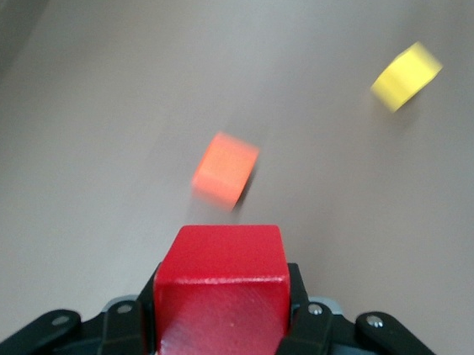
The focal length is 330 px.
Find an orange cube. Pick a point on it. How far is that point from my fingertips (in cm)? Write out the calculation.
Where the fingertips would meet: pixel (227, 280), depth ≈ 16.4 cm
Orange cube: pixel (222, 174), depth ≈ 33.4 cm
Ahead = object depth - fingertip depth = 33.4 - 16.4 = 17.0 cm
Right of the fingertips ≈ -1.6 cm
Down from the fingertips ≈ -4.4 cm
Total distance = sqrt(ahead^2 + right^2 + down^2) = sqrt(17.0^2 + (-1.6)^2 + (-4.4)^2) = 17.6 cm
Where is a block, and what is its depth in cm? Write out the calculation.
Location: (222, 281)
Opposite edges: (153, 290), (289, 290)
Span in the image = 289 - 153 = 136 px
Physical span ≈ 4.9 cm
Distance = focal length * physical span / span in the image = 330 * 4.9 / 136 = 11.9 cm
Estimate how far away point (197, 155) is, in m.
0.38
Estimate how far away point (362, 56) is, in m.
0.48
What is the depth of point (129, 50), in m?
0.42
